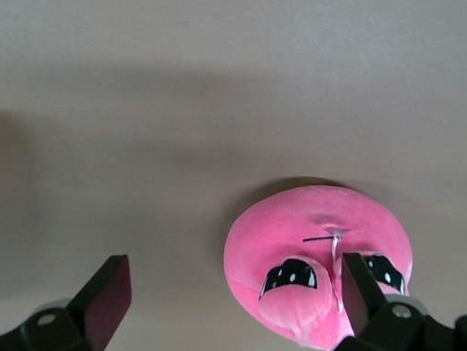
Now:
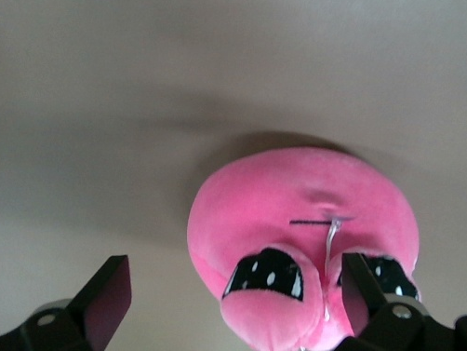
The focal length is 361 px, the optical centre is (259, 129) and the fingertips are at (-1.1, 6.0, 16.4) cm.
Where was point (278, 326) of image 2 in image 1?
[301, 307]
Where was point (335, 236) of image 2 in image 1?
[337, 245]
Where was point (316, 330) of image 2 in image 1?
[330, 310]
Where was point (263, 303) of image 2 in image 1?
[289, 292]
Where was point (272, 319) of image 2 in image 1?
[296, 303]
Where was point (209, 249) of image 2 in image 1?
[244, 272]
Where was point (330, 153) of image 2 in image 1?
[328, 187]
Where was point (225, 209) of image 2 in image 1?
[252, 238]
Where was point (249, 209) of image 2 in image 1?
[271, 235]
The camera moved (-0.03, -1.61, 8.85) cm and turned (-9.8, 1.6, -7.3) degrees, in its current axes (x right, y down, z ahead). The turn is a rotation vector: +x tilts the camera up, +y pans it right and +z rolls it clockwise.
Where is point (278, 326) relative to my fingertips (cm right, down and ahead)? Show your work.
Same point in image 1: (301, 307)
Lens distortion: small
Without the rotation = (301, 307) rotated by (9.8, -1.6, 7.3) degrees = (271, 238)
Disparity in y = 238 - 326 = -88 px
Pixels from centre = 238 - 129 = 109 px
Depth = (focal length * move down - pixels from centre * move ahead) / disparity = (361 * (-1.61) - 109 * 8.85) / (-88) = (-581.21 - 964.65) / (-88) = -1545.86 / (-88) = 17.6 cm
Right of the camera = (x - centre x) * depth / focal length = (278 - 259) * 17.6 / 361 = 0.9 cm
Down from the camera = (y - centre y) * depth / focal length = (326 - 129) * 17.6 / 361 = 9.6 cm
Offset = (right, down, depth) - fingertips = (0.9, 9.6, 17.6) - (-1.1, 6.0, 16.4) = (2.0, 3.6, 1.2) cm
Between the fingers? no
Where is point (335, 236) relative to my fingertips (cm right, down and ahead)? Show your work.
Same point in image 1: (337, 245)
Lens distortion: small
Without the rotation = (337, 245) rotated by (9.8, -1.6, 7.3) degrees = (313, 187)
Disparity in y = 187 - 236 = -49 px
Pixels from centre = 187 - 129 = 58 px
Depth = (focal length * move down - pixels from centre * move ahead) / disparity = (361 * (-1.61) - 58 * 8.85) / (-49) = (-581.21 - 513.3) / (-49) = -1094.51 / (-49) = 22.3 cm
Right of the camera = (x - centre x) * depth / focal length = (335 - 259) * 22.3 / 361 = 4.7 cm
Down from the camera = (y - centre y) * depth / focal length = (236 - 129) * 22.3 / 361 = 6.6 cm
Offset = (right, down, depth) - fingertips = (4.7, 6.6, 22.3) - (-1.1, 6.0, 16.4) = (5.8, 0.6, 5.9) cm
Between the fingers? no
